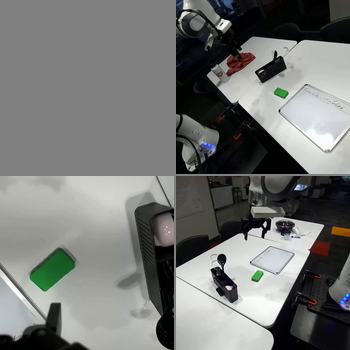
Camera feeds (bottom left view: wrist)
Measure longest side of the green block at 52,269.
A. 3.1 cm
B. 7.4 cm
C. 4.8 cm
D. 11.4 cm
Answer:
D.
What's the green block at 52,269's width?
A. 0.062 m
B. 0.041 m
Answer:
A.
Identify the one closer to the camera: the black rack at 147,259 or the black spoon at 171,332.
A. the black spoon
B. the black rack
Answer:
A.
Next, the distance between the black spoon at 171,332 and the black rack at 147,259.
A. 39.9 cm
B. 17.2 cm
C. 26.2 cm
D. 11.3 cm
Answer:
B.
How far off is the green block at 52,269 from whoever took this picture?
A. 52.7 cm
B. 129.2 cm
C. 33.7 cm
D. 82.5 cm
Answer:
A.
